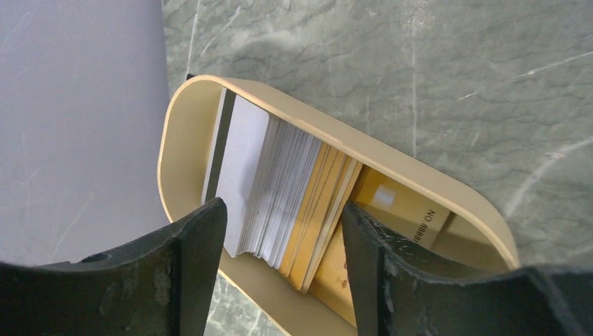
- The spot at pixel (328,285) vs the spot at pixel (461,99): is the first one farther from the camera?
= Yes
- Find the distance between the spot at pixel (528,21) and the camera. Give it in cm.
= 11.3
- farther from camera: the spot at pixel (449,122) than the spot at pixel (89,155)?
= No
